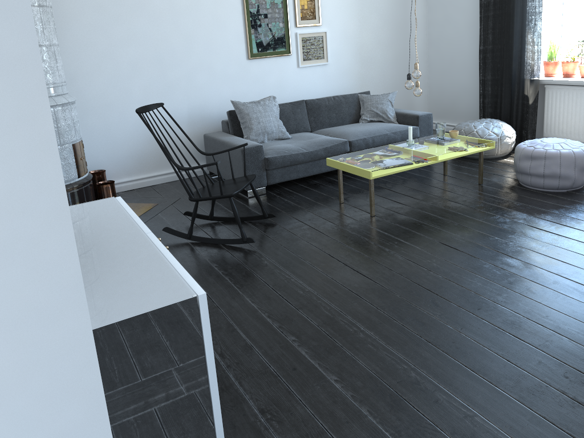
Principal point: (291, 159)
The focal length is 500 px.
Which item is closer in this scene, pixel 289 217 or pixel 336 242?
pixel 336 242

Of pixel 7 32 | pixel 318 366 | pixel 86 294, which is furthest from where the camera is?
pixel 86 294

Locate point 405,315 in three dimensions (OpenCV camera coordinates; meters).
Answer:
(0.58, 0.80, 2.58)

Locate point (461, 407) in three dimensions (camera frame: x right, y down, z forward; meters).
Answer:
(0.65, 0.96, 1.93)

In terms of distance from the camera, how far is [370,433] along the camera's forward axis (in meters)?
1.84

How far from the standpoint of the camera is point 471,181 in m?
4.69

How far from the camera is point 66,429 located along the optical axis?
59 cm

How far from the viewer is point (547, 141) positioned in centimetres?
439

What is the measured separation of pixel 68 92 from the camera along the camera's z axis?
189 inches

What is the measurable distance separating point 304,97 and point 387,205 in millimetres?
2325

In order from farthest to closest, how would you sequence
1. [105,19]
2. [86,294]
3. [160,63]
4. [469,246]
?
1. [86,294]
2. [160,63]
3. [105,19]
4. [469,246]

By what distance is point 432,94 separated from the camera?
7.06 metres

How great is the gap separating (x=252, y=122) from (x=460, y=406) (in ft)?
11.7

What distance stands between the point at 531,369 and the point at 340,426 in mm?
862

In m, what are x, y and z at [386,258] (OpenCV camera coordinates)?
(0.61, 0.64, 3.24)

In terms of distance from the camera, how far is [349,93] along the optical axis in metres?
6.45

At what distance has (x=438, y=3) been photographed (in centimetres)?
667

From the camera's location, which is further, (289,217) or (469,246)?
(289,217)

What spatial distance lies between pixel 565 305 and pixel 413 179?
239 centimetres

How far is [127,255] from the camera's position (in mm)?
8897

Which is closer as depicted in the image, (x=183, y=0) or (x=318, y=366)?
(x=318, y=366)

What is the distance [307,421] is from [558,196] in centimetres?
313

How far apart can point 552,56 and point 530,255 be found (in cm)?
340
